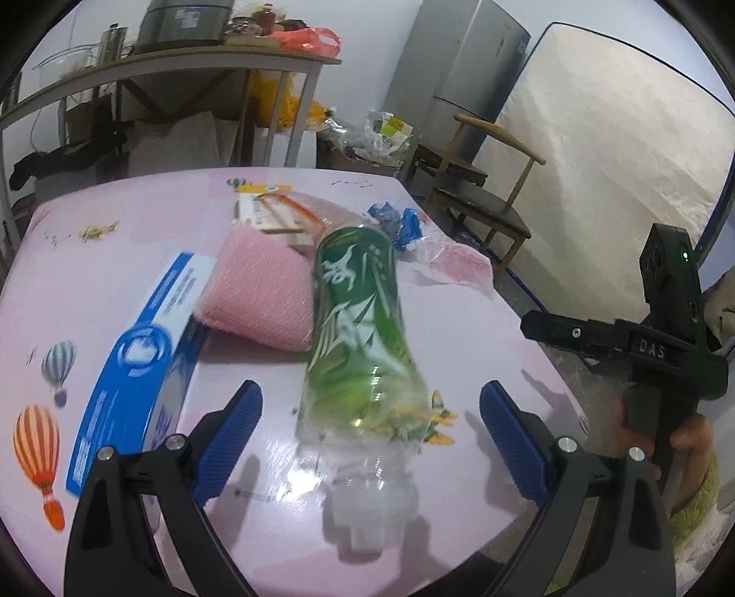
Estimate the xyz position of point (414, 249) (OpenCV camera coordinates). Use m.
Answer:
(0.061, -0.079, 0.365)

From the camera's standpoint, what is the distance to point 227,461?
0.074 metres

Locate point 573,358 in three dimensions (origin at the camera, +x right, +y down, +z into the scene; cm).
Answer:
(102.5, 24.7, 112.1)

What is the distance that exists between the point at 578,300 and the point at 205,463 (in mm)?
1563

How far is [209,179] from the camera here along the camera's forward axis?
36.3 cm

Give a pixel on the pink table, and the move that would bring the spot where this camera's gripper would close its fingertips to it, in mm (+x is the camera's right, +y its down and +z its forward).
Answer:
(460, 331), offset (94, -12, 148)

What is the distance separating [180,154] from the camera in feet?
2.791

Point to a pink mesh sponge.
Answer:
[262, 294]

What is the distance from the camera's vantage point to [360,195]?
17.12 inches

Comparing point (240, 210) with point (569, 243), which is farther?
point (569, 243)

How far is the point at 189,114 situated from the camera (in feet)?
3.362

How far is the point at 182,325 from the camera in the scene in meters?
0.149

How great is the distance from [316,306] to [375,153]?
142.3 centimetres

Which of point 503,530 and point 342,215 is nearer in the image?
point 503,530

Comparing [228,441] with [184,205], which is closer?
[228,441]

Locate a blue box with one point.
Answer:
(138, 363)

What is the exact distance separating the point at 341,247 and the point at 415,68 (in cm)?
198.6

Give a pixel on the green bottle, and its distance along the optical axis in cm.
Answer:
(359, 349), 14.3 cm

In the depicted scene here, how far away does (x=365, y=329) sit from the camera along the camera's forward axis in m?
0.154

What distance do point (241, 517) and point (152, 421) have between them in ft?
0.232

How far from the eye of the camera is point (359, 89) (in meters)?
1.619
